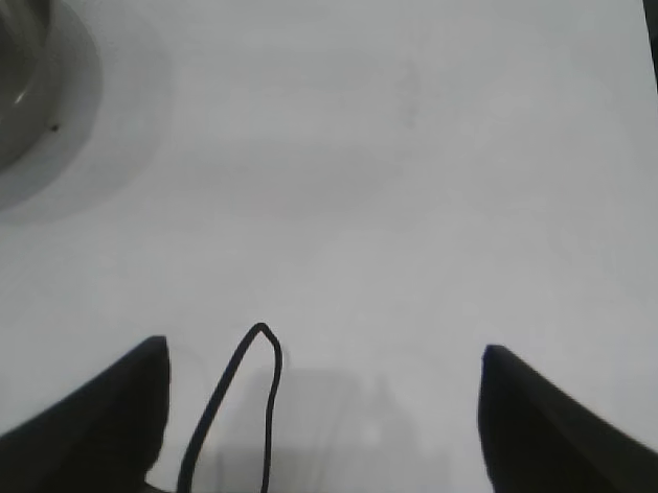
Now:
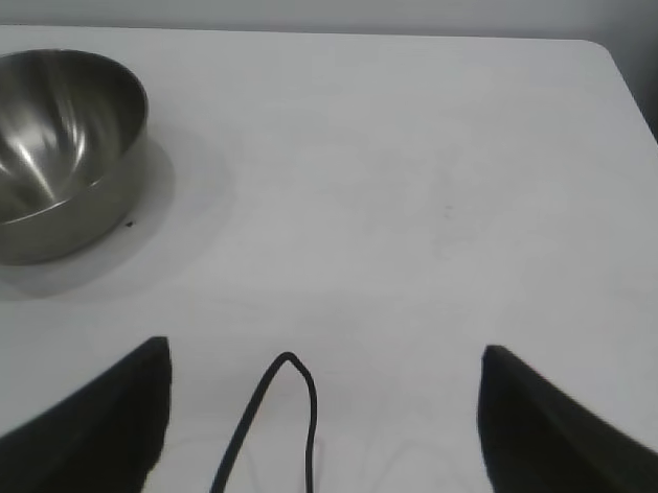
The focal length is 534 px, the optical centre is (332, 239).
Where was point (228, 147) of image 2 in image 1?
[157, 21]
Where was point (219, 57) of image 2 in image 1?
out of view
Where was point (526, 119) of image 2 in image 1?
out of view
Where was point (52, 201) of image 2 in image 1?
out of view
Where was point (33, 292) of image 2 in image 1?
out of view
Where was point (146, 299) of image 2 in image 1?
[89, 223]
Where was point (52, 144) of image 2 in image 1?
out of view
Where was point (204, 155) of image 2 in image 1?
[130, 31]
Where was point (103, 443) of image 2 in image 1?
on the gripper
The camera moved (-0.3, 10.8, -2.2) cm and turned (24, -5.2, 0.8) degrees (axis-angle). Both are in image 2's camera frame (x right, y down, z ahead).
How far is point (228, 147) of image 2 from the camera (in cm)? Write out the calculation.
In image 1: (157, 21)
Lens distortion: small
Corrected for the turn = (157, 21) rotated by (-24, 5.2, -0.8) degrees = (219, 260)
Disparity in y = 260 - 147 = 113 px
Pixels from centre = 260 - 239 = 21 px
Depth = (focal length * move down - pixels from centre * move ahead) / disparity = (534 * 10.8 - 21 * (-2.2)) / 113 = (5767.2 - (-46.2)) / 113 = 5813.4 / 113 = 51.4 cm
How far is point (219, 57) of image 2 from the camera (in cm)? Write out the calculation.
In image 1: out of view, so can't triangulate
Depth by eye ~ 61.5 cm
